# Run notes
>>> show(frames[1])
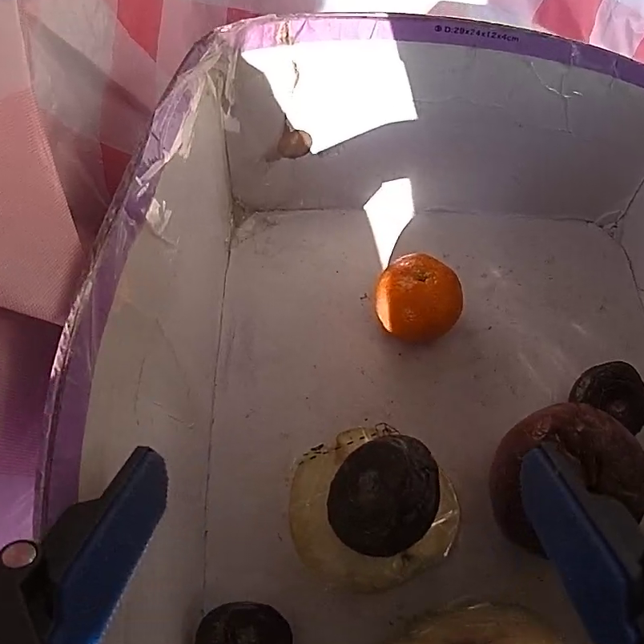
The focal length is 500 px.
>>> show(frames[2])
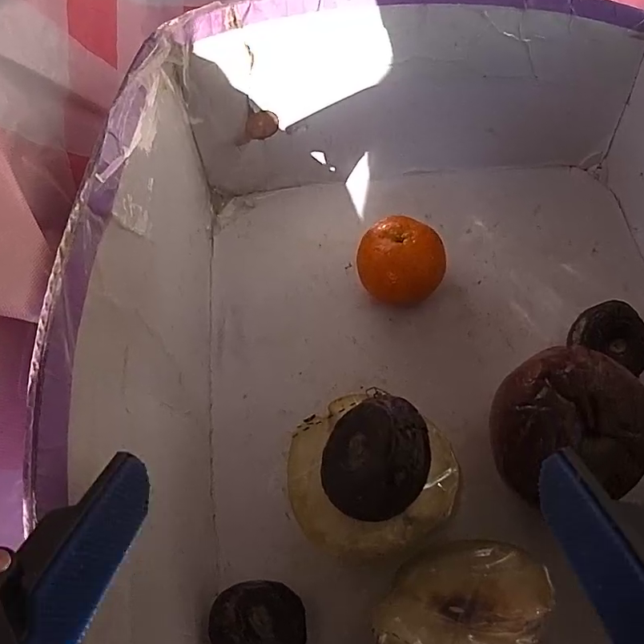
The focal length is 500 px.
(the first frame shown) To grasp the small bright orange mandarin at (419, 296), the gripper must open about 4.2 cm.
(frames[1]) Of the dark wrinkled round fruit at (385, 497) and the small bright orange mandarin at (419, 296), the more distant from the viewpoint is the small bright orange mandarin.
